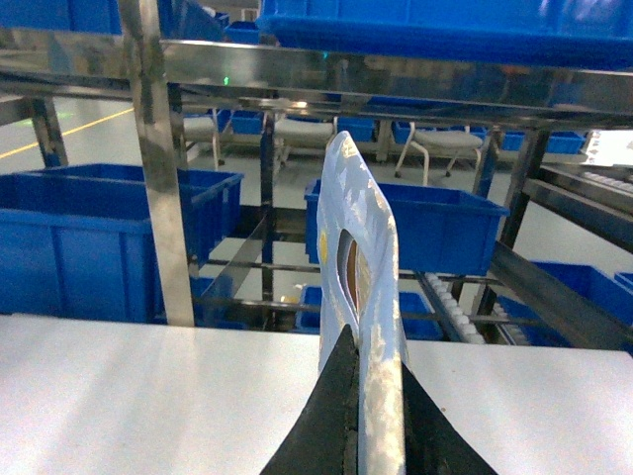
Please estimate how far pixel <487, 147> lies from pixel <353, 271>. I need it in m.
Roughly 1.145 meters.
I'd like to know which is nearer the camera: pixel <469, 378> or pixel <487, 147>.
Pixel <469, 378>, by the look of it.
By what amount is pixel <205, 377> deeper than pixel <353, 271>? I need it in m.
It's 0.348 meters farther away.
